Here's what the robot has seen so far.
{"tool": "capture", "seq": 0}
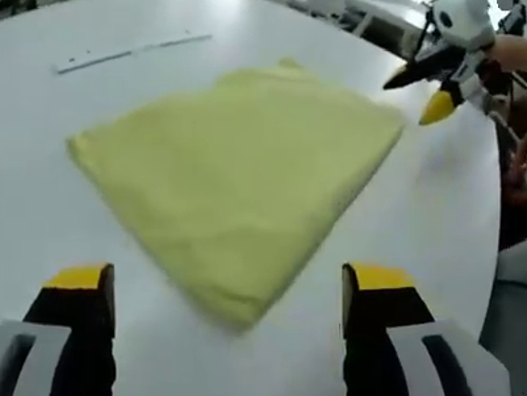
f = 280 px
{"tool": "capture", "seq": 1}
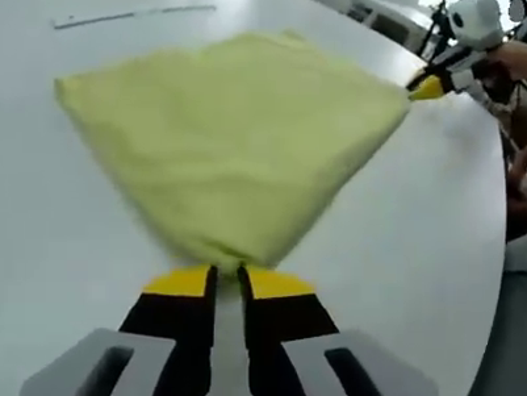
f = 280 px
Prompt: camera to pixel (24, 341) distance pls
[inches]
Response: 3.3 in

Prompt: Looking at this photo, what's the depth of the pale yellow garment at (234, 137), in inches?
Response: 7.6 in

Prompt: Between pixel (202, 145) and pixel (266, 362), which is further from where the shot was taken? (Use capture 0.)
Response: pixel (202, 145)

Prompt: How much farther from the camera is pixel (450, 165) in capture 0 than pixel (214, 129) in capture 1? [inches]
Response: 5.3 in

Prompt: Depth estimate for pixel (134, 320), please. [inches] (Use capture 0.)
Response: 5.7 in

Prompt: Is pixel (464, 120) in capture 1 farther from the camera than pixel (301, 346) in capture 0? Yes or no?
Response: yes

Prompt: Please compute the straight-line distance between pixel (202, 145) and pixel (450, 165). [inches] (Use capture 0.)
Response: 12.9 in

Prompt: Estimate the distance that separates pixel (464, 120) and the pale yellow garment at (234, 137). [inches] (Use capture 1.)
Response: 17.6 in

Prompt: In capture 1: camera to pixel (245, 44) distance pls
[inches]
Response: 12.0 in

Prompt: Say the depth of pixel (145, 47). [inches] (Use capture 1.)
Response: 10.2 in

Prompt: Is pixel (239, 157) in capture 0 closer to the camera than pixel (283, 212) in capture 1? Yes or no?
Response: no

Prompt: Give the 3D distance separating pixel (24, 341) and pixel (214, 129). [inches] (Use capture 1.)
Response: 7.2 in

